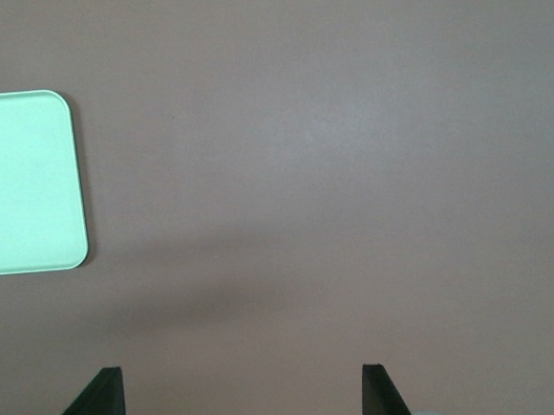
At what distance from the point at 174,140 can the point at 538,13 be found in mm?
558

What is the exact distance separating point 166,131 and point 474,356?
0.592 metres

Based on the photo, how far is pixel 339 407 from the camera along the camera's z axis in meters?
0.638

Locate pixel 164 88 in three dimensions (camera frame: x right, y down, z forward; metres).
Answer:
(-0.165, -0.174, 0.596)

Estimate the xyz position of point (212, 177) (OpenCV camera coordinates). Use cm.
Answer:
(-9.6, -4.4, 60.7)

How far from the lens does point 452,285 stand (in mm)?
626

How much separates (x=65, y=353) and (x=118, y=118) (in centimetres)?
37.7

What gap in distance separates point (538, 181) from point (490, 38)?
22.4 cm

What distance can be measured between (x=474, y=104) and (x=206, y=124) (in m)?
0.396

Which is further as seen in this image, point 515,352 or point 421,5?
point 515,352

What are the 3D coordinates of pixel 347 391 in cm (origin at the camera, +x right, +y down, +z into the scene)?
(11.3, 29.4, 63.6)

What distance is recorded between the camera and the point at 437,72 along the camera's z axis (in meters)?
0.601

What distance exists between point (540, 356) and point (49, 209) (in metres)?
0.798

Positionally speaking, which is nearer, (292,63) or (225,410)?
(292,63)

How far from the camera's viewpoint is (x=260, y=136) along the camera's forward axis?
1.981 ft

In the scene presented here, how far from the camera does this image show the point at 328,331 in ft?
2.061

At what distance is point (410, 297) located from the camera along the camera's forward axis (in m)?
0.626

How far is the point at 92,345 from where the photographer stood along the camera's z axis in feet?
2.045

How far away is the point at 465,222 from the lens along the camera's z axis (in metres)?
0.619

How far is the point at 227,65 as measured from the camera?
0.595m
